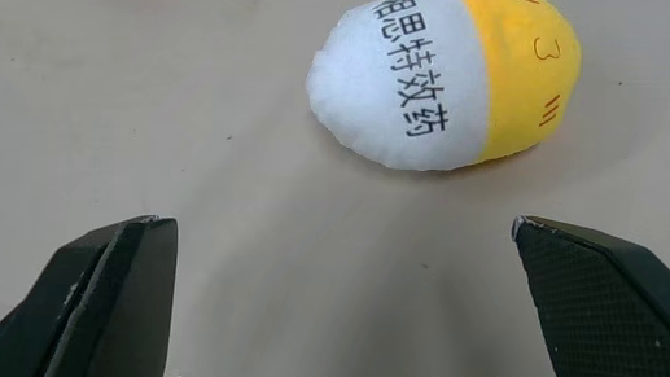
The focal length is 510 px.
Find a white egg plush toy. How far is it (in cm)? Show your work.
Pixel: (449, 73)
Edge pixels: (311, 107), (577, 40)
Apparent span = √((577 − 311)² + (107 − 40)²) = 274 px
Actual span ≈ 9.1 cm
Depth = focal length × actual span ÷ apparent span = 510 × 9.1 ÷ 274 = 16.9 cm
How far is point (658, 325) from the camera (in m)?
0.064
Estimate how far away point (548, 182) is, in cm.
17.7
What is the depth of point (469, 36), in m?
0.155
